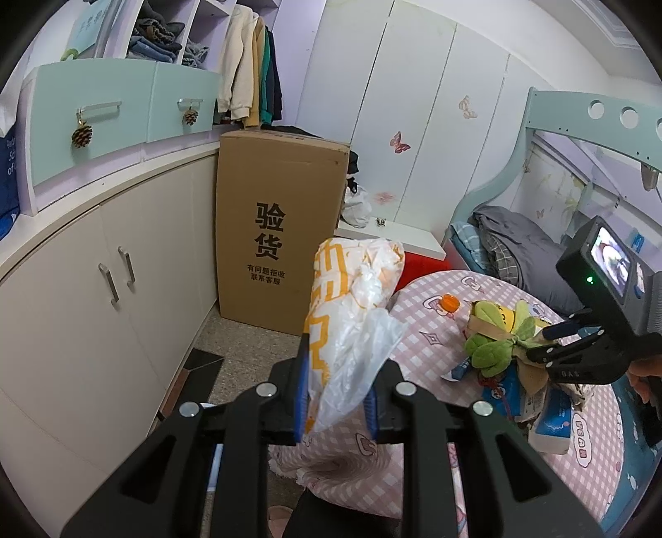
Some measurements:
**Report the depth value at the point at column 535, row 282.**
95.4cm.

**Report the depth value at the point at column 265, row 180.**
77.1cm.

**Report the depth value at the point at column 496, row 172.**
132.2cm.

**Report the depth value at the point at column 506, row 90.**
99.3cm.

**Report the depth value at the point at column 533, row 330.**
24.3cm.

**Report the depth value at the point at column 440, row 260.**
133.2cm.

